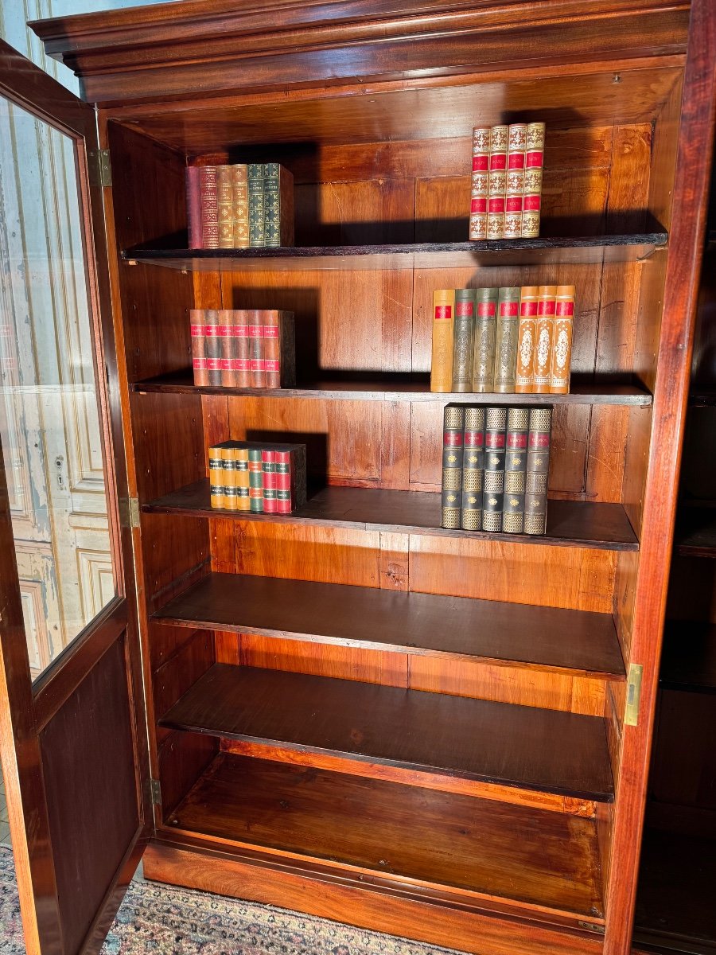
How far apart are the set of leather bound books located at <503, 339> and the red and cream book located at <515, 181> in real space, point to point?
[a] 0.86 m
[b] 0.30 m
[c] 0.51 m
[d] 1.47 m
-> b
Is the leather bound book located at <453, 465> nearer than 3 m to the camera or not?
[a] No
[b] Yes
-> b
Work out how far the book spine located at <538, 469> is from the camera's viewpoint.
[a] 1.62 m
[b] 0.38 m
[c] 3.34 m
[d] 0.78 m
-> a
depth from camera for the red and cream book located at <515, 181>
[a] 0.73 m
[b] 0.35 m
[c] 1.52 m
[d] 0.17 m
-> c
